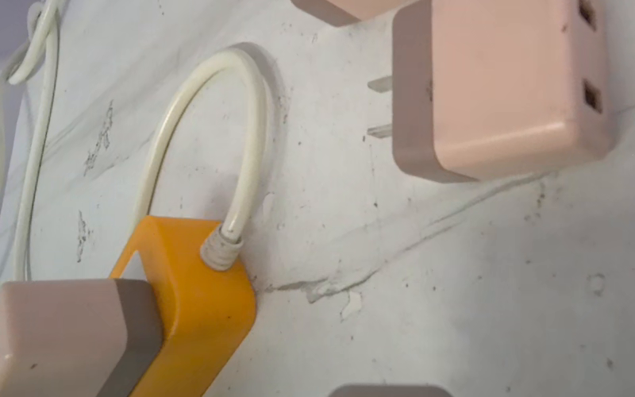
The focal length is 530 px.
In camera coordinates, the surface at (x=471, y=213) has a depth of 14.1 cm.
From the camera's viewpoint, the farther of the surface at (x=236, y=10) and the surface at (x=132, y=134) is the surface at (x=132, y=134).
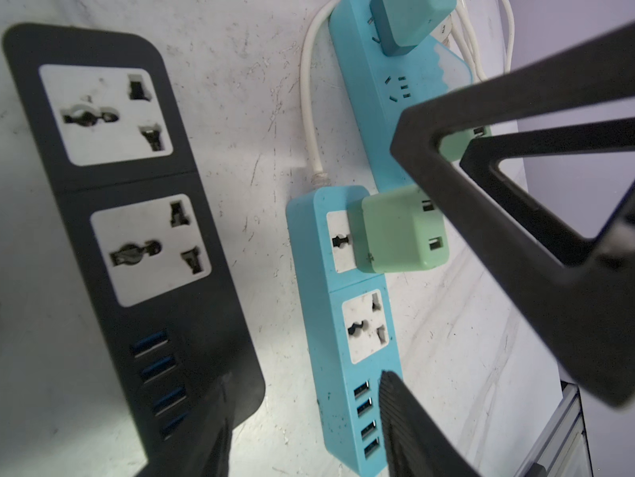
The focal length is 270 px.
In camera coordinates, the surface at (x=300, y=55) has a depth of 19.6 cm.
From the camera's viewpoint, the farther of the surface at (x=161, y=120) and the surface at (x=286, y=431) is the surface at (x=286, y=431).
